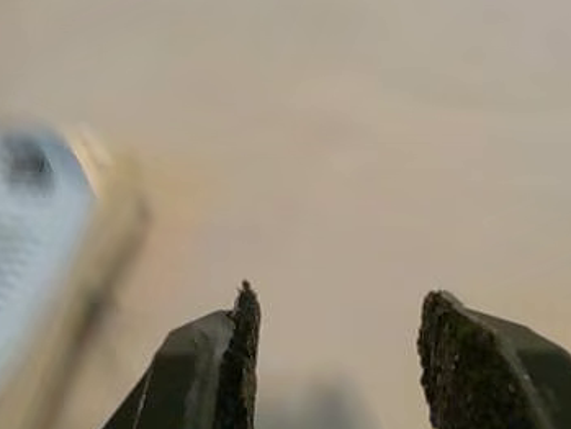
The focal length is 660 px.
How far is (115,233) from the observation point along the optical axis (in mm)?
223

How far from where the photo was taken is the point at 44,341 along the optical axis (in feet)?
0.607

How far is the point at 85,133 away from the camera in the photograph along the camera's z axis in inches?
9.88

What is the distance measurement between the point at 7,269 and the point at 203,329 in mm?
127

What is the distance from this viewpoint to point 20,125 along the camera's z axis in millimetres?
258

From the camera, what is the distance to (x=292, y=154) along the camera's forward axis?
0.238 meters

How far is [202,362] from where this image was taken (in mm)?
76

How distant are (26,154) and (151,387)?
16.2cm

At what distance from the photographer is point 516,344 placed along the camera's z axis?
7.7cm

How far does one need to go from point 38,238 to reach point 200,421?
5.62 inches

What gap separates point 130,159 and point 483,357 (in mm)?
184

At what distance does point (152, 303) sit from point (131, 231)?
30 millimetres

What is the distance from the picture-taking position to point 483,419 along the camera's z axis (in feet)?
0.256

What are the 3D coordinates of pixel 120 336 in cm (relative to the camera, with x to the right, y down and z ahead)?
(-5.1, 3.8, 20.0)

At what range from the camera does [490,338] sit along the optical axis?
0.080 meters

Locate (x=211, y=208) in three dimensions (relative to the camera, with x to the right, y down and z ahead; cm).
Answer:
(-2.5, -0.2, 22.6)

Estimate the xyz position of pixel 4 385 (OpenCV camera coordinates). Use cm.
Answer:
(-7.6, 4.6, 17.4)
